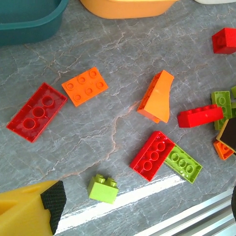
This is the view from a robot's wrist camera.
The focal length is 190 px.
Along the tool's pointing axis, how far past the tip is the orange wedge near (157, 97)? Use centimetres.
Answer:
17.7 centimetres.
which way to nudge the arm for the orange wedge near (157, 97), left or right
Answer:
Right.
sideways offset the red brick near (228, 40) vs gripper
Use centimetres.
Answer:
12.8 centimetres right.
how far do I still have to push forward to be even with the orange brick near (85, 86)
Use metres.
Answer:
0.163 metres.
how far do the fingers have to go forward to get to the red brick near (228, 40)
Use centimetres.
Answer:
26.8 centimetres.
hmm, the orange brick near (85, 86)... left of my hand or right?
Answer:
Left.
